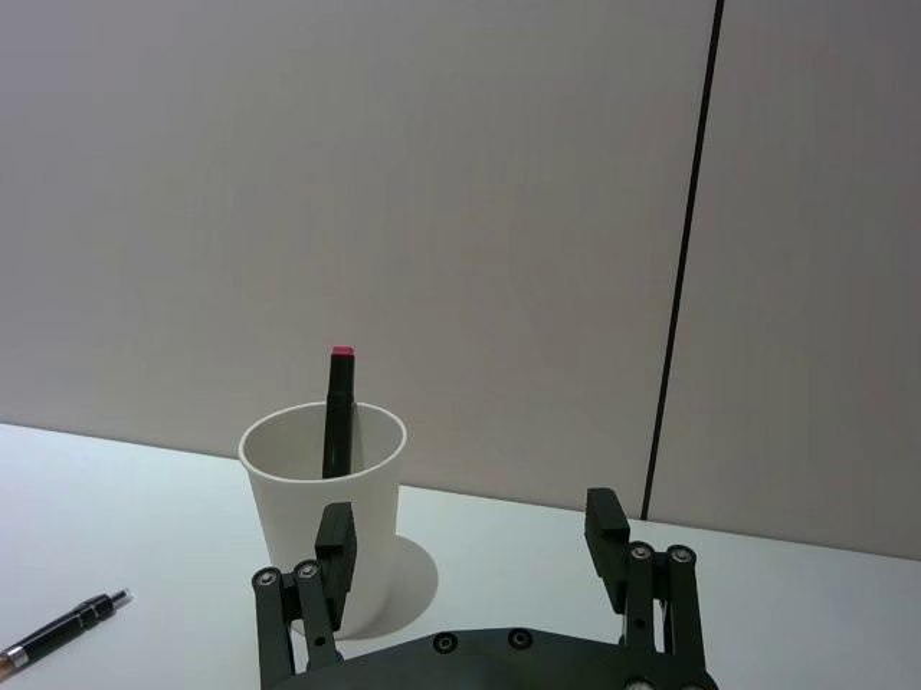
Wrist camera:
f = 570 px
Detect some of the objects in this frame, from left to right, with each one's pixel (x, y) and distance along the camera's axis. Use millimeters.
- black pen: [64, 630]; 305 mm
- white cup: [281, 454]; 320 mm
- black marker: [338, 417]; 322 mm

